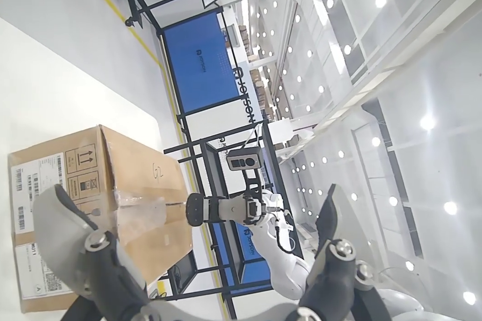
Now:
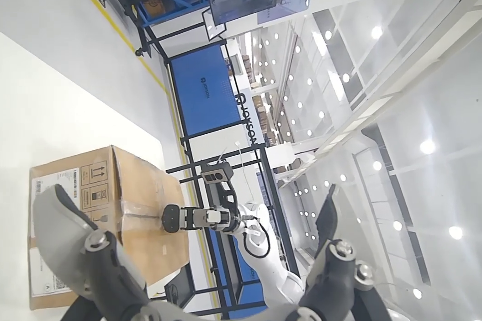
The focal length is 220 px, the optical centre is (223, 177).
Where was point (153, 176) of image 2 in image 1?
[150, 160]
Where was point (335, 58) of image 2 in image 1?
[337, 28]
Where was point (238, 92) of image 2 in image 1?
[236, 66]
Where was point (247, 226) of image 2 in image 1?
moved
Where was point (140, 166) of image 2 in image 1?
[134, 149]
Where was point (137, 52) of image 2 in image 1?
[127, 22]
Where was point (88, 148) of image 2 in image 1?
[76, 128]
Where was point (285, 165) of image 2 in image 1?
[283, 142]
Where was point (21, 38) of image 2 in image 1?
[0, 9]
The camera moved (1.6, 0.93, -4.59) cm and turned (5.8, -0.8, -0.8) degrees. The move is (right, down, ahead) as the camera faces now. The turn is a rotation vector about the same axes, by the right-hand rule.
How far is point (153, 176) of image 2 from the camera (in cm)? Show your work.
Same point in image 1: (150, 160)
Lens distortion: small
Without the rotation = (150, 160) rotated by (-5.8, 0.8, 0.8) degrees = (154, 181)
Shift in y = 181 − 176 = 5 px, too small to triangulate
Depth ≈ 47.6 cm
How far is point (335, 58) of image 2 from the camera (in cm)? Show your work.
Same point in image 1: (337, 28)
Lens distortion: too large to triangulate
Depth ≈ 462.6 cm
